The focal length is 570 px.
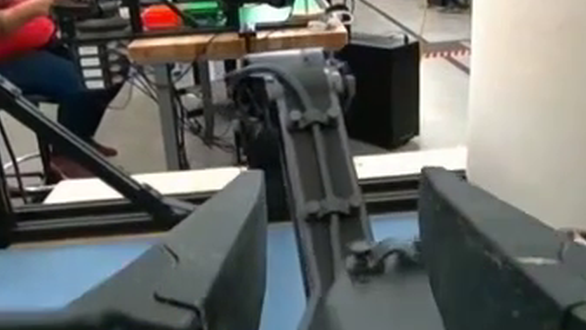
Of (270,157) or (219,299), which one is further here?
(270,157)

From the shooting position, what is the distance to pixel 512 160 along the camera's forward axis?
38.3cm

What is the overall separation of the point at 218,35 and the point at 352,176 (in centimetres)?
178.1

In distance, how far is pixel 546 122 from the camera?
355mm

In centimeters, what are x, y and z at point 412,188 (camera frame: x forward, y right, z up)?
(78.8, 16.5, -3.1)

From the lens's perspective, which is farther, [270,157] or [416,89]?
[416,89]

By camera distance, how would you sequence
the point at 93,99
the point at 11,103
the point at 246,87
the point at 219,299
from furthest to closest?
the point at 93,99 > the point at 11,103 > the point at 246,87 > the point at 219,299

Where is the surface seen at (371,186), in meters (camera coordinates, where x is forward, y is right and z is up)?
(0.798, 0.109, -0.029)

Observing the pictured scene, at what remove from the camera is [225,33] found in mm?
2021

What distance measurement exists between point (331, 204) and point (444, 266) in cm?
22.1

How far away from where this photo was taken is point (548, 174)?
1.202 feet

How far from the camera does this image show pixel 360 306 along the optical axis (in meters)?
0.19

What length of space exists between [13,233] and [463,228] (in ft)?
2.58

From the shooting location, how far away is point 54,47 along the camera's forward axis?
7.279 feet

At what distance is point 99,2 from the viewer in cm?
210.7

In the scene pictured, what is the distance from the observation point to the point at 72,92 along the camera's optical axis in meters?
2.23

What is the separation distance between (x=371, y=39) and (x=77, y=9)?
147.2 cm

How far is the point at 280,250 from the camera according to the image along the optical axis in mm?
695

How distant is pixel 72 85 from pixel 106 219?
1.64 meters

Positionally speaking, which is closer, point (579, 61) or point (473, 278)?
point (473, 278)

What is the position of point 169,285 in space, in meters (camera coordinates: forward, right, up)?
(0.065, -0.014, -0.014)

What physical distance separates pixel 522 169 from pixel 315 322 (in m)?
0.19

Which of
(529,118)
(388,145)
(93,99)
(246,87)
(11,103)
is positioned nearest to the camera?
(529,118)
